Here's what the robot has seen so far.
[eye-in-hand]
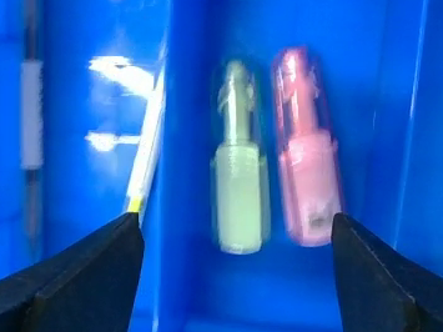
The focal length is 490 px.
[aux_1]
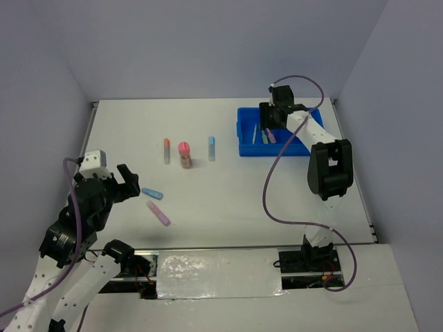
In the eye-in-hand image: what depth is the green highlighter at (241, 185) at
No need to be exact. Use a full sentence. The camera is separated from the green highlighter at (241, 185) by 21cm.
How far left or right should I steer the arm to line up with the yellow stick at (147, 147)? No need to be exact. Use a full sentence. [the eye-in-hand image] I need to move sideways to line up with the yellow stick at (147, 147), and the move is 4cm left.
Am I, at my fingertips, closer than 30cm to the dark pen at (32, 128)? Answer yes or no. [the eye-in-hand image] yes
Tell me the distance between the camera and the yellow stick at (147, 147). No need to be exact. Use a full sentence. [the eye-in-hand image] The scene depth at the yellow stick at (147, 147) is 23cm.
